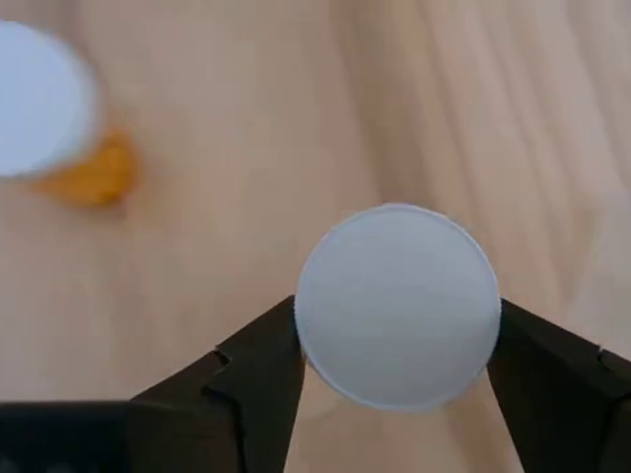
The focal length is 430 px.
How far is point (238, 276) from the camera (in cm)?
21.5
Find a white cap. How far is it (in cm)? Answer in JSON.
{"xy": [397, 309], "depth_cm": 9.4}
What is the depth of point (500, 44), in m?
0.260
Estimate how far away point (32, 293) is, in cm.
19.3
